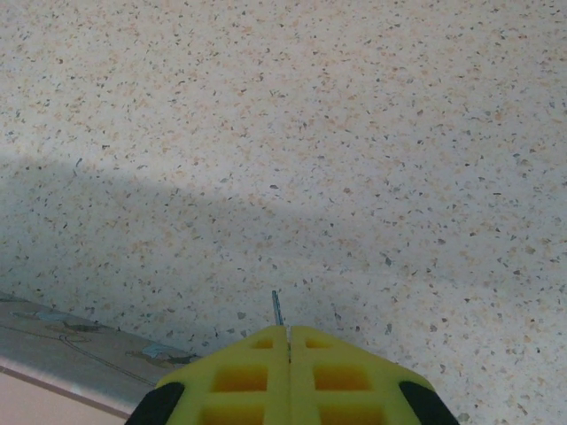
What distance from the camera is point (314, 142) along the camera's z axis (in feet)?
0.641

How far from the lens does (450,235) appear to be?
17.2cm

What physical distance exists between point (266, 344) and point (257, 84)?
0.559ft

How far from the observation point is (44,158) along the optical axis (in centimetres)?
21.6

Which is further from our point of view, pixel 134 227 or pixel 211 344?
pixel 134 227

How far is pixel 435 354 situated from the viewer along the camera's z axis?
0.159 m

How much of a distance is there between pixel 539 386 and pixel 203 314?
0.516ft

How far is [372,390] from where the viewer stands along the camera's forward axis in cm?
6.3

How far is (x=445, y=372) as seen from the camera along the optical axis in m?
0.156

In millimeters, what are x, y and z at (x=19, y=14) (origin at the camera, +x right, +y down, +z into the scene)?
(-196, -149, 255)

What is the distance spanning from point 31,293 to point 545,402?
26.1cm

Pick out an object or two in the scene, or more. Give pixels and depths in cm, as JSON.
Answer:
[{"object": "key", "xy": [276, 308], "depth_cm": 17.0}, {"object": "pink box", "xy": [45, 372], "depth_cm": 10.3}, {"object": "speckled table", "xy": [354, 133], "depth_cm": 19.4}]

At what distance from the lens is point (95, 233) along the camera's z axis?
7.78 inches

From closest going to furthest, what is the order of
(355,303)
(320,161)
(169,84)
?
(355,303)
(320,161)
(169,84)

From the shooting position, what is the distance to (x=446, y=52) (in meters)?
0.200

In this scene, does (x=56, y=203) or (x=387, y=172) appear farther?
(x=56, y=203)

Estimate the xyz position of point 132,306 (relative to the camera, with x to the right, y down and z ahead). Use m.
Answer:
(-0.081, 0.048, 0.183)
